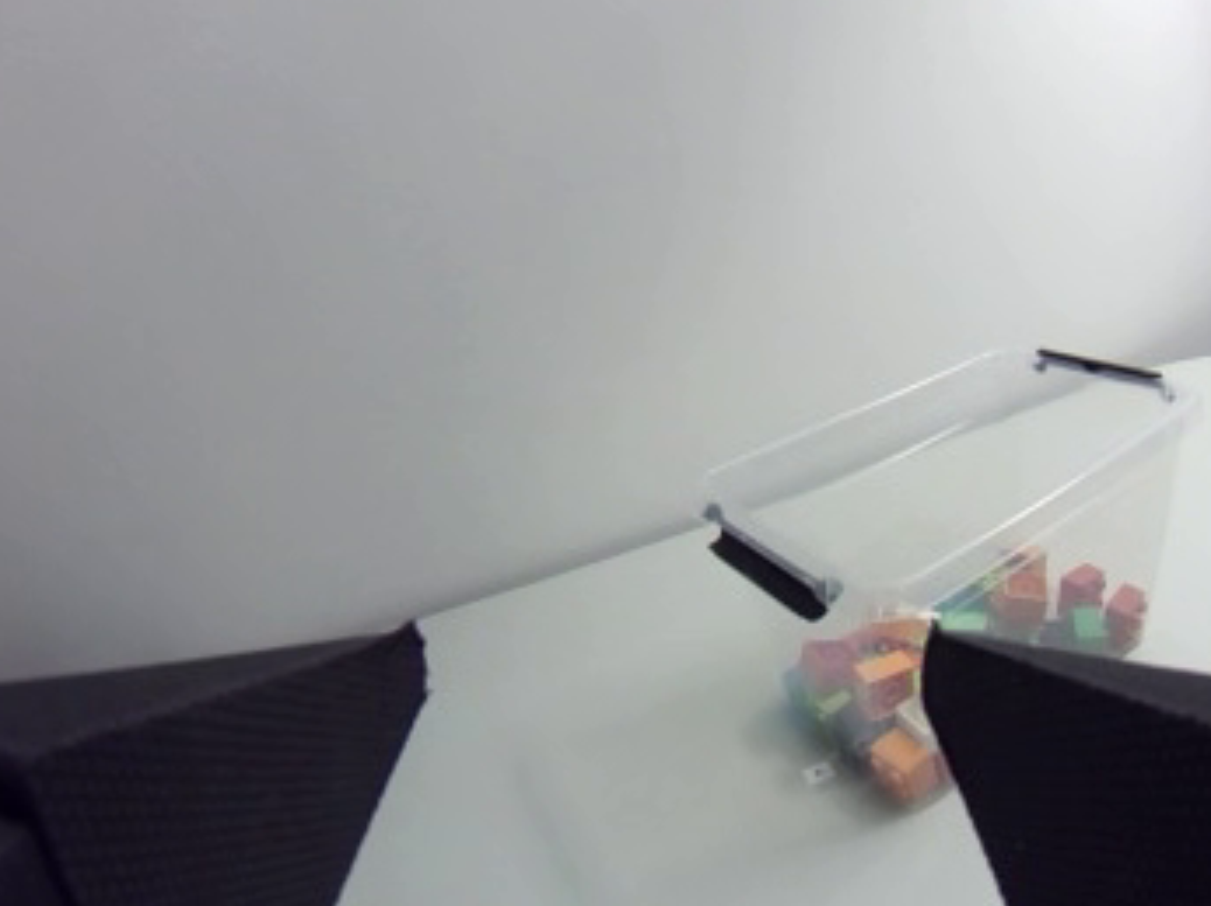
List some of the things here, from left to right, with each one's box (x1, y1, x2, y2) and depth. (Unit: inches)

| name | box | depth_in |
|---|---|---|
| clear plastic container | [704, 350, 1197, 805] | 22.7 |
| orange block | [850, 616, 931, 654] | 13.8 |
| orange block | [854, 651, 920, 714] | 14.6 |
| orange block | [868, 728, 948, 805] | 15.7 |
| orange block | [990, 567, 1050, 630] | 14.8 |

